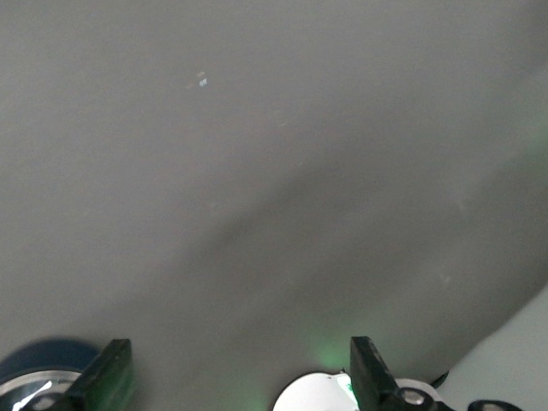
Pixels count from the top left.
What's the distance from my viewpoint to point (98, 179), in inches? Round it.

19 in

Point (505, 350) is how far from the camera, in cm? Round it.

82 cm

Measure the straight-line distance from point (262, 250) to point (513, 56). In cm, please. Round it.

59 cm

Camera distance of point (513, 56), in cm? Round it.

71 cm

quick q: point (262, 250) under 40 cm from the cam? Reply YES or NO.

NO

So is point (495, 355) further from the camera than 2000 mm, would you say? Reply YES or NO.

NO

